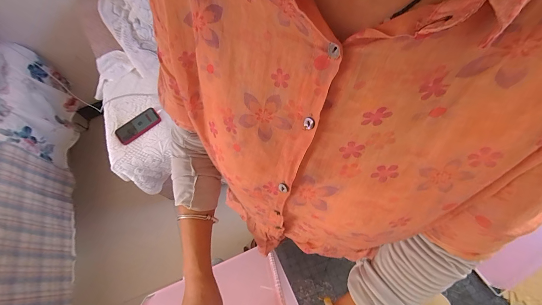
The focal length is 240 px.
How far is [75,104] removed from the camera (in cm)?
136.3

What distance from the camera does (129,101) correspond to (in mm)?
1007

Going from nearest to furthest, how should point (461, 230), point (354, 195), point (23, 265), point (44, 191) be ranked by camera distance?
point (354, 195) < point (461, 230) < point (23, 265) < point (44, 191)

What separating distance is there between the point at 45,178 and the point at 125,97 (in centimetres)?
53.7

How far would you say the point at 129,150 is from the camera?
0.919 m

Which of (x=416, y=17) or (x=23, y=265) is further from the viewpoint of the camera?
(x=23, y=265)

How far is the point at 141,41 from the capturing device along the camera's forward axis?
1088mm

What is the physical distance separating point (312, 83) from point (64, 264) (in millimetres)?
1326

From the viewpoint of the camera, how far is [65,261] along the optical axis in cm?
102.4

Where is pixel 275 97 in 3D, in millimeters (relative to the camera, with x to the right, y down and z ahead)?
(4, -45, 201)

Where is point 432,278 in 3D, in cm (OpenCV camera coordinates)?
(17.6, 13.7, 26.6)

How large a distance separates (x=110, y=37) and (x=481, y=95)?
53.65 inches

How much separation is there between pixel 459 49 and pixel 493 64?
0.93 inches

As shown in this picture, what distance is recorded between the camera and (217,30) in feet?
0.642

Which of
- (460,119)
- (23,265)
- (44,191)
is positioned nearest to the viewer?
(460,119)

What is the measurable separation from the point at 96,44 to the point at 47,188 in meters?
0.671

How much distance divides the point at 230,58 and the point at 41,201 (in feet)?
4.202

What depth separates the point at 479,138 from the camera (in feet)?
0.536

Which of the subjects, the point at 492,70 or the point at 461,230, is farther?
the point at 461,230

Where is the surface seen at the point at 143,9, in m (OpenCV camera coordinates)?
(-0.535, -0.598, 1.025)

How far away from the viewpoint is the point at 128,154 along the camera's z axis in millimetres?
917

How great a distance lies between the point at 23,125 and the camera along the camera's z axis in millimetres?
1082

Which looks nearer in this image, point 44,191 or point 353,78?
point 353,78
